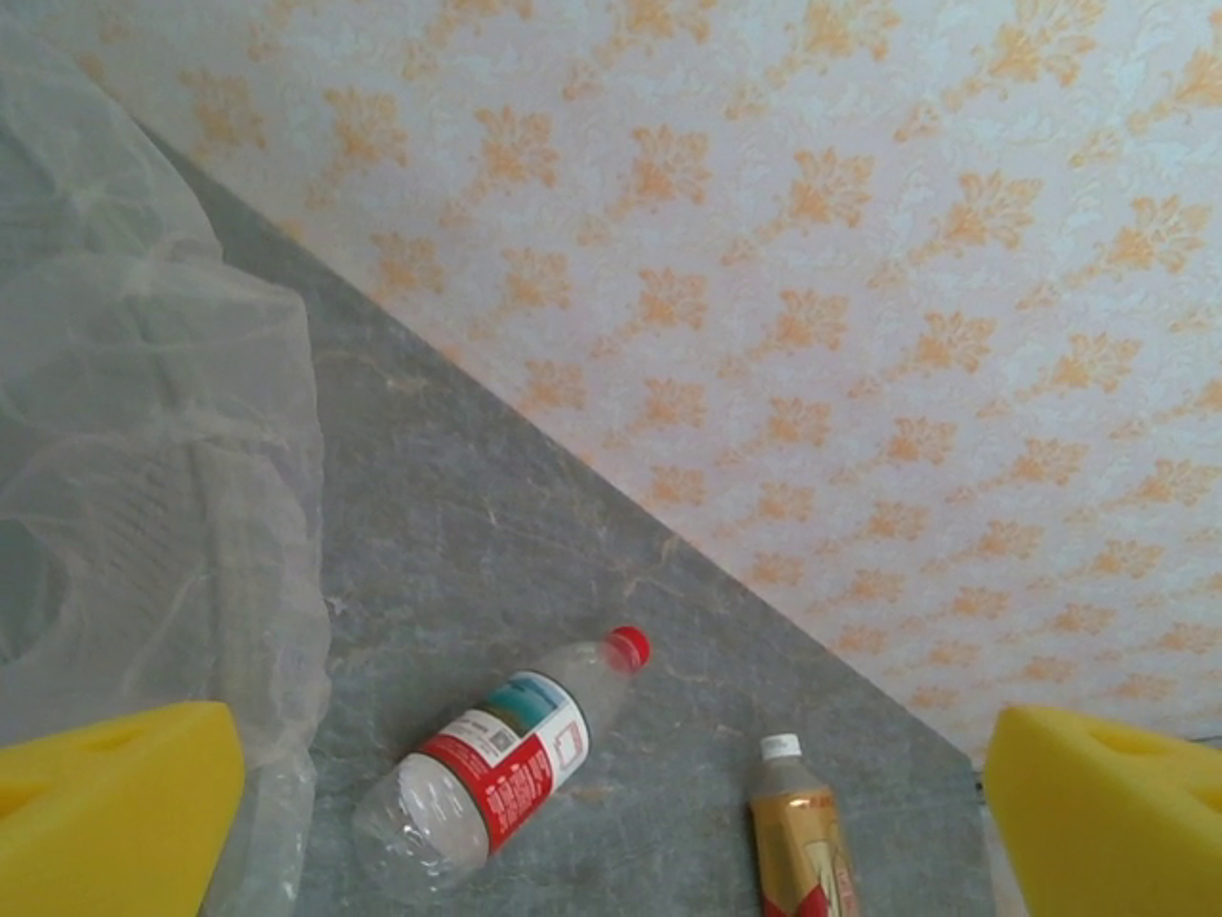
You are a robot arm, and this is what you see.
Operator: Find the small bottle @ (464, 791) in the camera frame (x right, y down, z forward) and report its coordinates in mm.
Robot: (-68, 165, 372)
